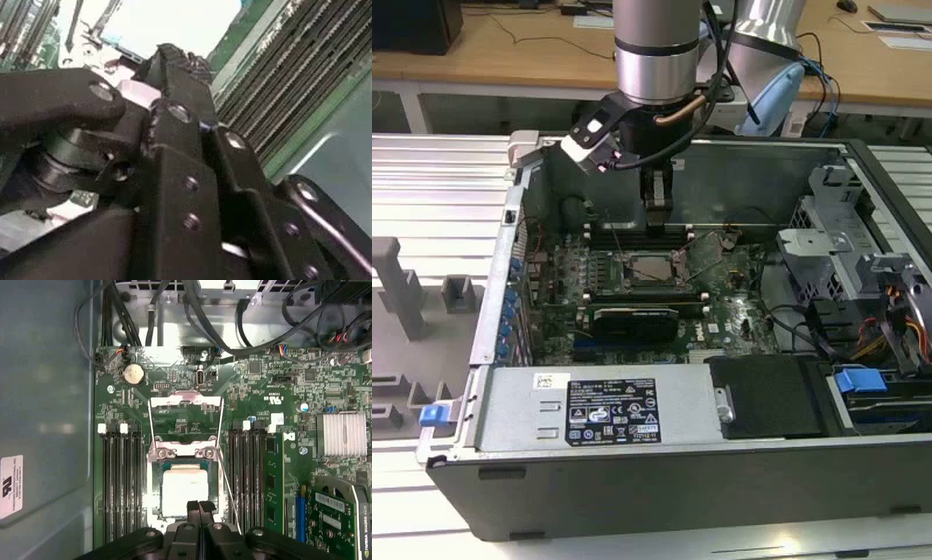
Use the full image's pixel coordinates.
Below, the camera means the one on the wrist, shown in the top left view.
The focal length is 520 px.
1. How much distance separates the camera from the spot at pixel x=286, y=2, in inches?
Somewhere near 8.5 in.
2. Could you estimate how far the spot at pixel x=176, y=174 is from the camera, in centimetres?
9.3 cm or so.
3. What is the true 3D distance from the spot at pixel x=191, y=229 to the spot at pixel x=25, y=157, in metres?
0.043 m or so.
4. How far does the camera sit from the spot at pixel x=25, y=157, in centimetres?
Roughly 10.6 cm.
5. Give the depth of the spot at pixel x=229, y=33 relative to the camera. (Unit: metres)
It's 0.221 m away.
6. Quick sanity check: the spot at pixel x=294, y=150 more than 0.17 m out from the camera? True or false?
true
